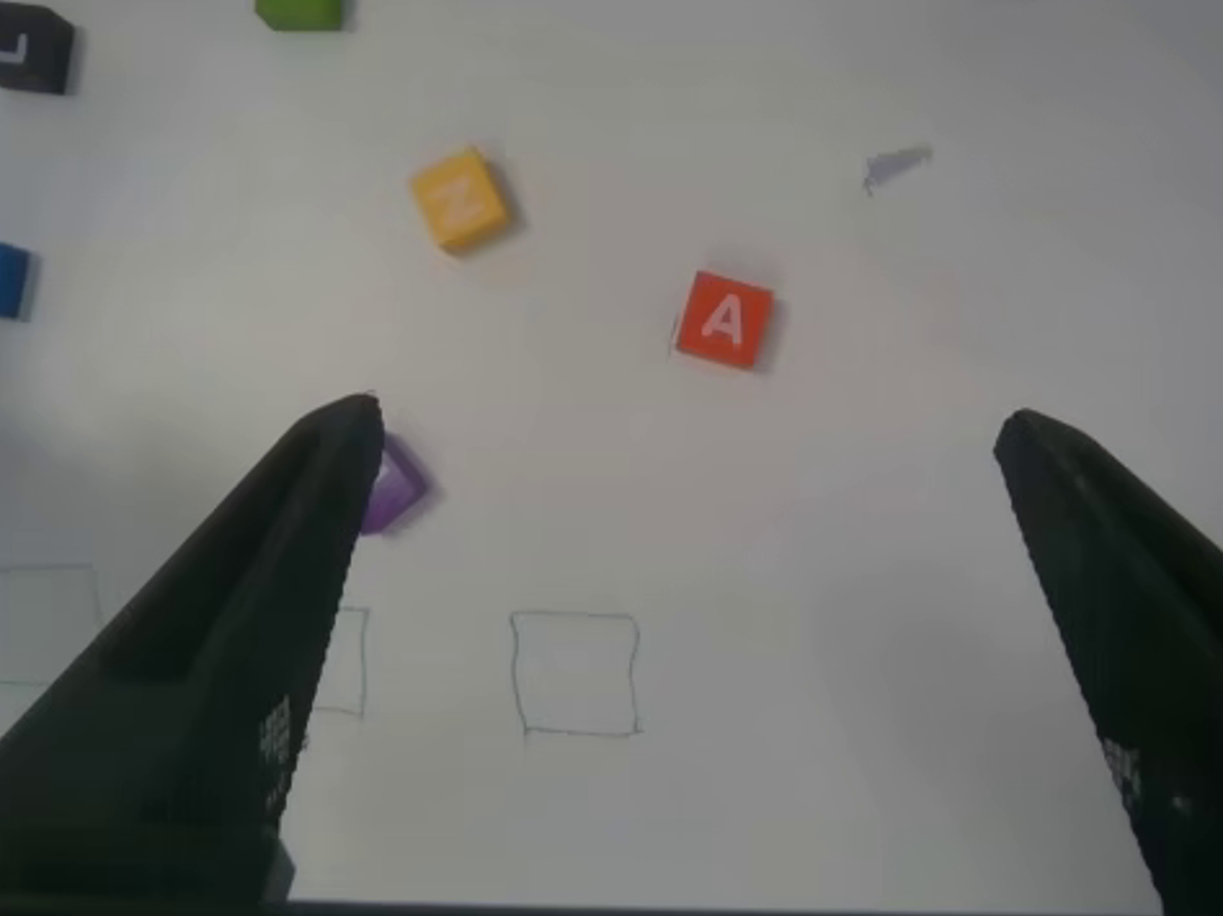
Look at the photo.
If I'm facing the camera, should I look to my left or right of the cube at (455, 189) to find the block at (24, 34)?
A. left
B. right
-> B.
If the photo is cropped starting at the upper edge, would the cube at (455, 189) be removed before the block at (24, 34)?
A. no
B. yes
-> A.
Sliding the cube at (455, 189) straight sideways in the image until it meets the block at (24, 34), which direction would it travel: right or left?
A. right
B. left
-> B.
